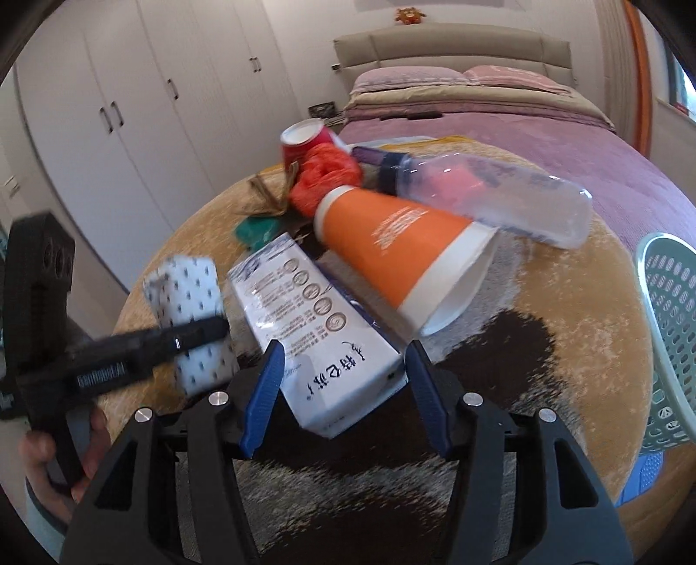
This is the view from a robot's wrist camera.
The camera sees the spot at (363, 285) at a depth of 19.6 centimetres.
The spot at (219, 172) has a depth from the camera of 126.4 centimetres.
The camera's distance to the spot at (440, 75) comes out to 115.4 centimetres.
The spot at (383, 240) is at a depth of 15.5 centimetres.
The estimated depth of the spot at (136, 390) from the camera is 17.7 centimetres.
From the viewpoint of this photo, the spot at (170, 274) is 14.3 centimetres away.
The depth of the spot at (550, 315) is 13.5 centimetres.
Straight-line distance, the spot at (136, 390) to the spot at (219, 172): 139.2 centimetres.
